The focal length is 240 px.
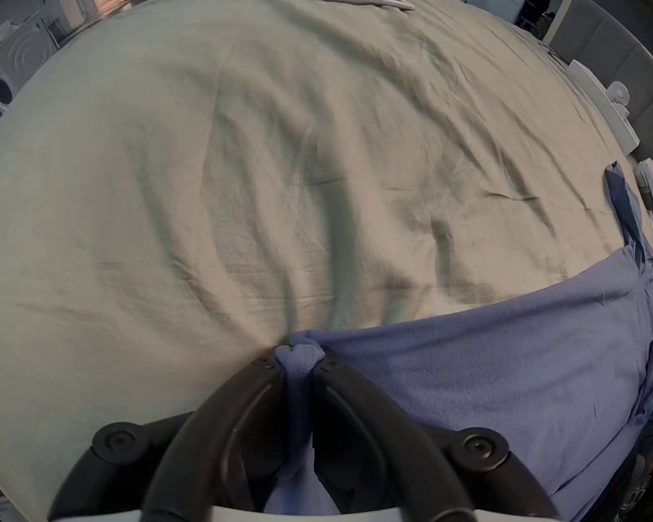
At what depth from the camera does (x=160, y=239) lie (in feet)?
0.313

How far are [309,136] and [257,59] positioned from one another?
0.101 m

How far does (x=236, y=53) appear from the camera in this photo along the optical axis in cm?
14.0

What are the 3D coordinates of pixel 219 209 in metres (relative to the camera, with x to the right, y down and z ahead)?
(-0.050, -0.024, 0.104)

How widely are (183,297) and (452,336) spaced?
13.6cm

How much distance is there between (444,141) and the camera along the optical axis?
12.6cm

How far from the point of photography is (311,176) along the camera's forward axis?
0.112 m

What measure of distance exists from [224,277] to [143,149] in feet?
0.320

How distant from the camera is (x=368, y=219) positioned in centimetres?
11.0

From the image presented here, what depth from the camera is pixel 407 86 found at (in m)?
0.140

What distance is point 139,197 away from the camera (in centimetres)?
9.9

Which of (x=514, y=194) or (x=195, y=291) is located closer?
(x=195, y=291)

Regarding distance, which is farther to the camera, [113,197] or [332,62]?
[332,62]

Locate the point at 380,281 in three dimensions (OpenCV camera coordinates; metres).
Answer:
(0.025, 0.010, 0.112)

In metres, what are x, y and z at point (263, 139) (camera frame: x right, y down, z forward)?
(-0.033, -0.064, 0.113)

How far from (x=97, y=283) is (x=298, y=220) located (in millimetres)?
110

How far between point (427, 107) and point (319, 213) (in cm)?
11.1

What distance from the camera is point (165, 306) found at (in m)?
0.094

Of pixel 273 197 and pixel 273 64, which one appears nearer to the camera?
pixel 273 197

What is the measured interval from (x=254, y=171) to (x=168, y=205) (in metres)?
0.046

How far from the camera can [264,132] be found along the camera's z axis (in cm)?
11.5
